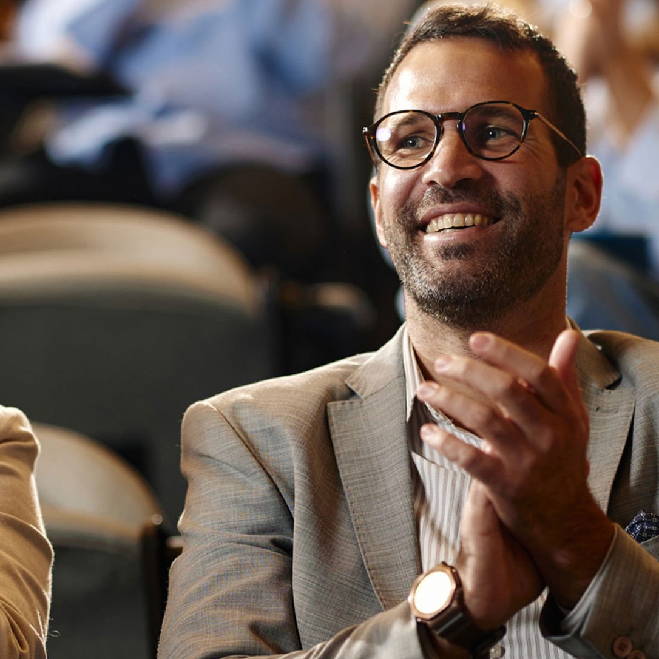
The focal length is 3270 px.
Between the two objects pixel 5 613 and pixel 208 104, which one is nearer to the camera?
pixel 5 613

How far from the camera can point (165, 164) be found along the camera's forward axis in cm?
535

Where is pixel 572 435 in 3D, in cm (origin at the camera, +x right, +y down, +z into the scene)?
(15, 6, 198)

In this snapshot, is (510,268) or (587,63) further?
(587,63)

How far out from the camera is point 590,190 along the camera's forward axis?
98.8 inches

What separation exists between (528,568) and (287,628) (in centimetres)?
29

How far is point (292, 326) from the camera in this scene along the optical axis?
154 inches

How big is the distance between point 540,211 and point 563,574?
41cm

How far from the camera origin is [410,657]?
2.02 m

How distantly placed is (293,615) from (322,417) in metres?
0.18

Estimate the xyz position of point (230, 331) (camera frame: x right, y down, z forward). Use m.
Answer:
(-0.12, 0.00, 4.12)

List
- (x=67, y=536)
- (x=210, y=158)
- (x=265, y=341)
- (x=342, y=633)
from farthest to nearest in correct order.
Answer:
(x=210, y=158) > (x=265, y=341) > (x=67, y=536) > (x=342, y=633)

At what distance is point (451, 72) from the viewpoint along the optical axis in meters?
2.38

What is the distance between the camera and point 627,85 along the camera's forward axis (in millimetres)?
4240

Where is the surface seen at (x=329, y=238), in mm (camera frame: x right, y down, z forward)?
(-1, -144, 5202)

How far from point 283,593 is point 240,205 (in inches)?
111

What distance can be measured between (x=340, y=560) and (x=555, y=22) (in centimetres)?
240

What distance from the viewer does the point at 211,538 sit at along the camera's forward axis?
2.36 metres

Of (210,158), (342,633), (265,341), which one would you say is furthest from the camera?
(210,158)

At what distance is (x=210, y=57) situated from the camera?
559 centimetres

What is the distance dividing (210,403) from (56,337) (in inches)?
63.9

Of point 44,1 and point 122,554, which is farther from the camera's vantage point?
point 44,1

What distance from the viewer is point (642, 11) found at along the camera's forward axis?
4.59 m
